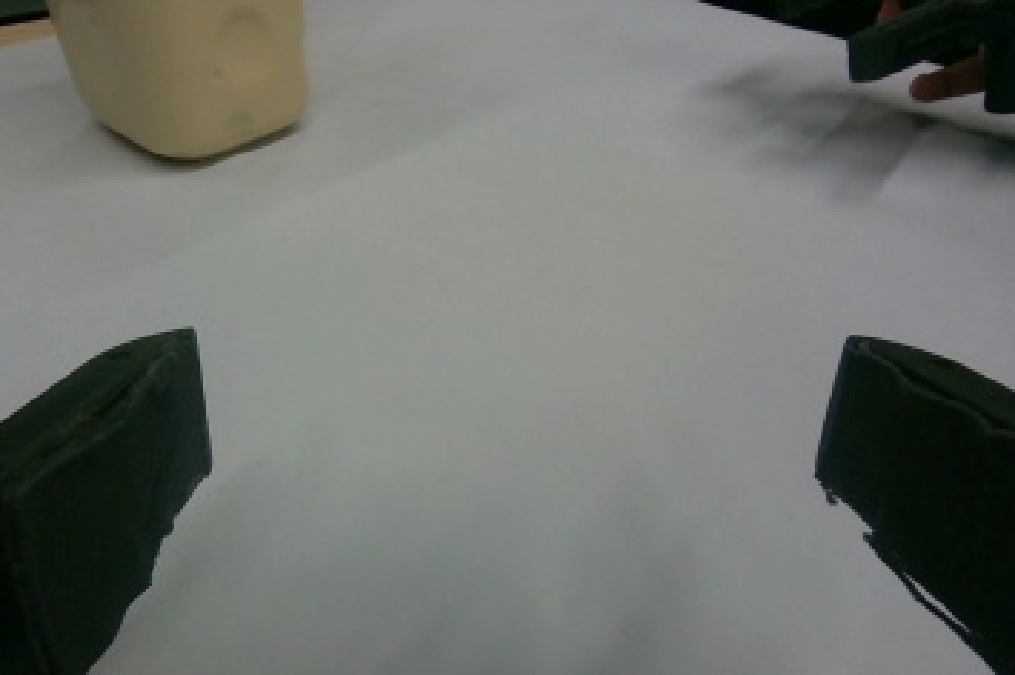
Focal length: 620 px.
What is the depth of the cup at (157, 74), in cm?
25.9
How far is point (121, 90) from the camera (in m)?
0.248
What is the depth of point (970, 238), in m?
0.278
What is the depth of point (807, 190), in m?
0.299
